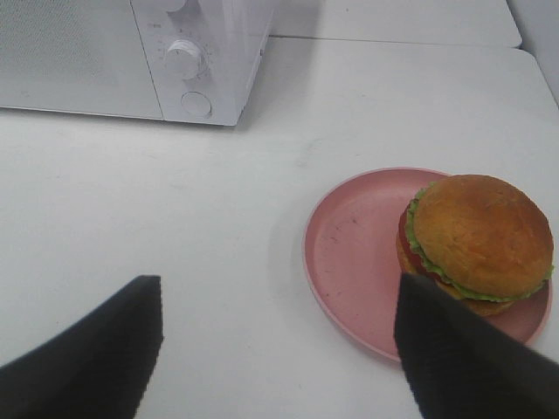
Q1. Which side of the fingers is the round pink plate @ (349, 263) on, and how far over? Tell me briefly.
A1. Looks like 7.1 cm to the right.

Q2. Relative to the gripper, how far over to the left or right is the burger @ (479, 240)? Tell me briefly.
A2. Should be 14.9 cm to the right.

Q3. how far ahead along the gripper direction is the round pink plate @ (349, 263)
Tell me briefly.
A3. Something like 25.7 cm.

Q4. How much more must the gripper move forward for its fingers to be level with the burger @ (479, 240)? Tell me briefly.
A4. 18.1 cm more.

